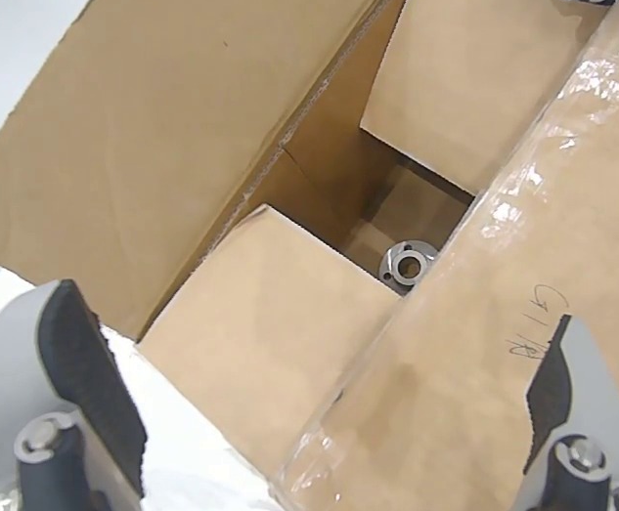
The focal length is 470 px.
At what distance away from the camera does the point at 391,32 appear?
31.7 cm

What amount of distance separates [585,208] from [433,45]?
15.0 cm

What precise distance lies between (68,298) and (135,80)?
0.201 meters

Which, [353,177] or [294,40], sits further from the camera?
[353,177]

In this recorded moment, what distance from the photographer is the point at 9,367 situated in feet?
0.293

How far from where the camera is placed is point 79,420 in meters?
0.084

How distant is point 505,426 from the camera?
0.206m

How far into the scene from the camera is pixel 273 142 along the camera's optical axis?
0.972 feet

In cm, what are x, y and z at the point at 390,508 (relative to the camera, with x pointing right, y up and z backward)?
(3.9, -12.2, -21.4)

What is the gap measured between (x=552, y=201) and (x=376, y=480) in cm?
15.8

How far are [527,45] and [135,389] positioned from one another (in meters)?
0.439

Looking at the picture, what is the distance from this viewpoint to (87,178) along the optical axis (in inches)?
10.65

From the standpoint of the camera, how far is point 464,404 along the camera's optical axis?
21.3 centimetres

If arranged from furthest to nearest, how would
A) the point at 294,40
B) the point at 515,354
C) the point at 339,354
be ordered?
the point at 294,40
the point at 339,354
the point at 515,354

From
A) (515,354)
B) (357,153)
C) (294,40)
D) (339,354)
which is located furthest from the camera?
(357,153)

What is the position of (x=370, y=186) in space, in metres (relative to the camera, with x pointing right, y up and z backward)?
(0.053, 0.060, -0.412)

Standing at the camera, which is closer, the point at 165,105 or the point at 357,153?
the point at 165,105

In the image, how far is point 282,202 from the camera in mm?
330

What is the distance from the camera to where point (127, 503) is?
0.267 feet

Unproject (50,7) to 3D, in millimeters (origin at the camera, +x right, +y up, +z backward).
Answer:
(-918, 879, -1708)

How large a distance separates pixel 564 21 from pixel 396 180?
18.8 centimetres

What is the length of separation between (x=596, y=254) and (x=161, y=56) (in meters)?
0.250

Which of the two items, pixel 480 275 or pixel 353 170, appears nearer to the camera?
pixel 480 275
